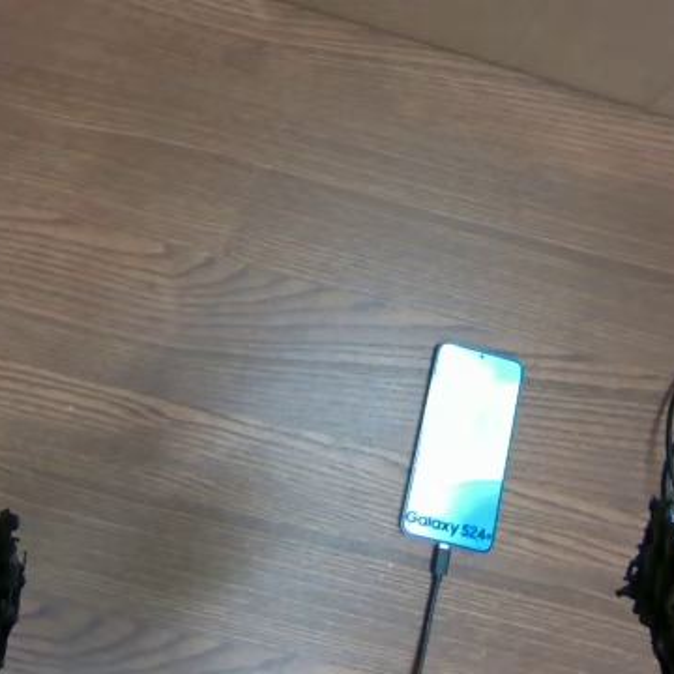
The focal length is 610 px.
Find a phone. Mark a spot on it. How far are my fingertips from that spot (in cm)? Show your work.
Where the fingertips would meet: pixel (305, 553), depth ≈ 9.5 cm
Phone: pixel (472, 394), depth ≈ 49.8 cm
Ahead = object depth − fingertip depth = 49.8 − 9.5 = 40.3 cm
Right of the fingertips ≈ 13.3 cm
Down from the fingertips ≈ 1.2 cm
Straight-line distance = √(ahead² + right² + down²) = √(40.3² + 13.3² + 1.2²) = 42.5 cm
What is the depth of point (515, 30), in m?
0.533
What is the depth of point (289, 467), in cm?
47.6
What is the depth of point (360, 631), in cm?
46.0
